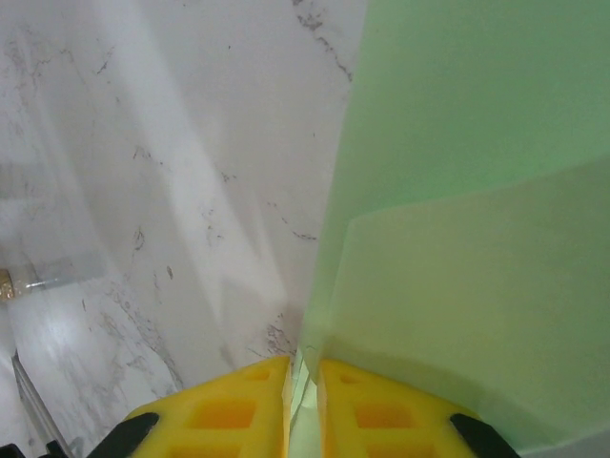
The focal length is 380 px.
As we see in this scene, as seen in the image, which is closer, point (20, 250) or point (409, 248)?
point (409, 248)

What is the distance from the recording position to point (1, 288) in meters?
0.43

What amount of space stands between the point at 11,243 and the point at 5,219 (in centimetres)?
2.6

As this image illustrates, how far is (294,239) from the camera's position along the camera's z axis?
0.304ft

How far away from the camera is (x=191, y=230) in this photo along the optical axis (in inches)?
4.99

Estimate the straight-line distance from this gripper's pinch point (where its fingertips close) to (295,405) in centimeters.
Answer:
1.7

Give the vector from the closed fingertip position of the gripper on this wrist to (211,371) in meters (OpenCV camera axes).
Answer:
(-0.035, 0.015, 0.044)

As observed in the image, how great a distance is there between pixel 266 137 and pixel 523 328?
6.8cm

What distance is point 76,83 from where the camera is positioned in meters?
0.17

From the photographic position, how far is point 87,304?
235 mm

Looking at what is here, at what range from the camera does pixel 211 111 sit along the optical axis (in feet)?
0.35

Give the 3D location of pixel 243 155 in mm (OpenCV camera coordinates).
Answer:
(-16, -20, 100)

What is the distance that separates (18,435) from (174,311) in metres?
0.73

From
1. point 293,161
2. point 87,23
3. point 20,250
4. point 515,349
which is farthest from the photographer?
point 20,250

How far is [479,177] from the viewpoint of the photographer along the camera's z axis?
5.9cm

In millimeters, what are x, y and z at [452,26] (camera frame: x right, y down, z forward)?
(23, -32, 58)

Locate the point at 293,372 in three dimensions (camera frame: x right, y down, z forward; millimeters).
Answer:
(-3, 39, 103)

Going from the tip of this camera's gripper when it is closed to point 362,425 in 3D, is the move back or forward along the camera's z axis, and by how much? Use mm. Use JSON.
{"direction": "back", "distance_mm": 22}

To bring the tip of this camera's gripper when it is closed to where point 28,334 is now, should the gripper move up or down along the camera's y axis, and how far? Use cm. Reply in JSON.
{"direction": "down", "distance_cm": 8.4}

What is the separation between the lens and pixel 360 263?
7.9cm

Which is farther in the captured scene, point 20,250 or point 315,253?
point 20,250

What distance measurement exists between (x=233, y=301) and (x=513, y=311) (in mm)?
81

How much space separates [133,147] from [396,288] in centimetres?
11.9

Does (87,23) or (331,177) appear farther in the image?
(87,23)

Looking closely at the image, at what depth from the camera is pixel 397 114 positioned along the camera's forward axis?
6.6cm

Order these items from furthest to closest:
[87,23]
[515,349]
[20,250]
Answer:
[20,250], [87,23], [515,349]

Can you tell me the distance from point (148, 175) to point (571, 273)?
5.24 inches
